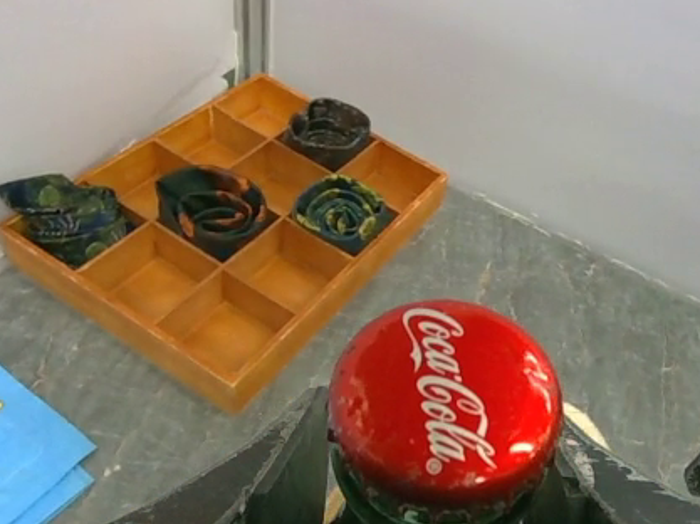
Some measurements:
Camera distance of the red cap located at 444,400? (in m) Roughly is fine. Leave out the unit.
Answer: 0.10
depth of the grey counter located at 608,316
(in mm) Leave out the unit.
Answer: 663
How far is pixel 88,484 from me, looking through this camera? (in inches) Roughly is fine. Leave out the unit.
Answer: 20
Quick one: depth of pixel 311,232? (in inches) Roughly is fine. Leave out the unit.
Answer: 25
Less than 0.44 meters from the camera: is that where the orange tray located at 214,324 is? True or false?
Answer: false
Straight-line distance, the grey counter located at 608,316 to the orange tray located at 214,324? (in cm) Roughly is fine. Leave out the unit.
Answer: 40
